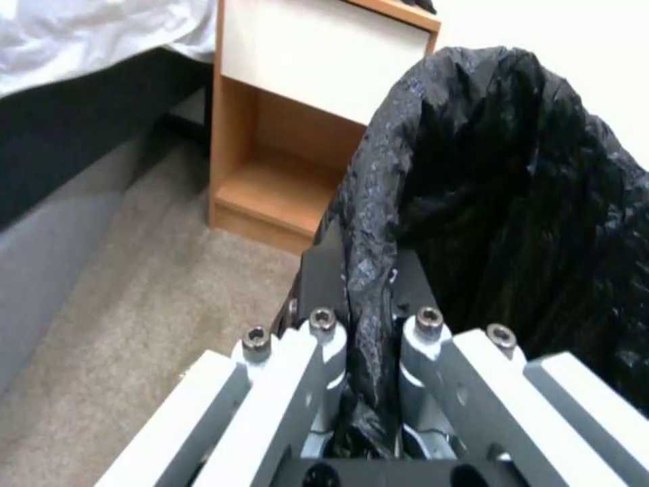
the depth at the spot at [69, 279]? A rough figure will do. approx. 22 inches
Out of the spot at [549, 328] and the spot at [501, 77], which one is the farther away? the spot at [549, 328]
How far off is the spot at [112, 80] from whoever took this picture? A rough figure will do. approx. 19 inches
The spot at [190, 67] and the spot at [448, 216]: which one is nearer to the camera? the spot at [448, 216]
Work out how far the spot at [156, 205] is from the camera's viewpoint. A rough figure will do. approx. 31 inches
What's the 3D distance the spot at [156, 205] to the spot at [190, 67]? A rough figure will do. approx. 10 inches
